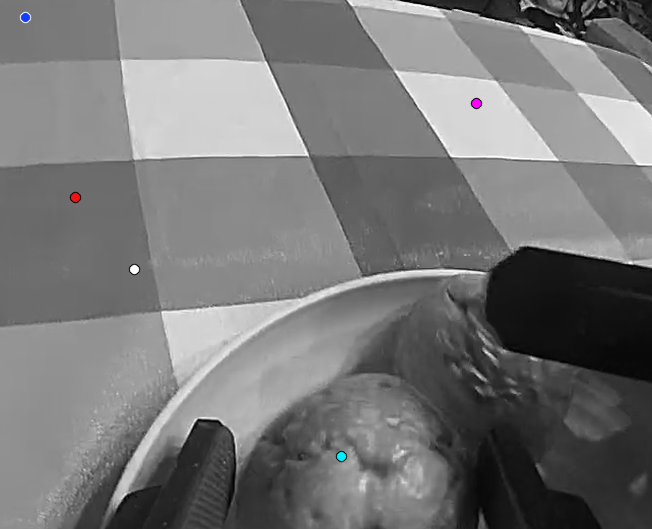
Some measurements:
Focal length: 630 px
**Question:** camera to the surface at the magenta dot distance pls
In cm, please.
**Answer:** about 38.6 cm

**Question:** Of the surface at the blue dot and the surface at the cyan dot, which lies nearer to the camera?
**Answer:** the surface at the cyan dot

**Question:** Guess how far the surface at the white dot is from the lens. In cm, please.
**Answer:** about 22.7 cm

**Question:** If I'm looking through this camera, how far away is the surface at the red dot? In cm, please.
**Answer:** about 24.2 cm

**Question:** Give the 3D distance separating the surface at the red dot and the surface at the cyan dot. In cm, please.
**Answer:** about 17.3 cm

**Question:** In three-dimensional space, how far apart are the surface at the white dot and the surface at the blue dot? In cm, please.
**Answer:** about 20.1 cm

